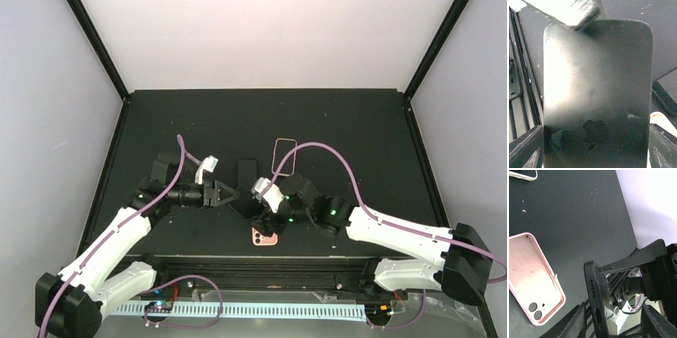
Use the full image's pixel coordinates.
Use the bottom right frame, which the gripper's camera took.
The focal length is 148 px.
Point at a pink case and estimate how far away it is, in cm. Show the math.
Location: (528, 275)
Edge pixels: (509, 289), (548, 263)
Size in pixels = √((548 - 509)² + (289 - 263)²) = 47 px
Real size ≈ 7.5 cm
Distance from the camera = focal length × real size / size in pixels = 148 × 7.5 / 47 = 23.6 cm
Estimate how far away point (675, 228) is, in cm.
68.6
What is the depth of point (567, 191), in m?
0.360
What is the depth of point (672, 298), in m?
0.172
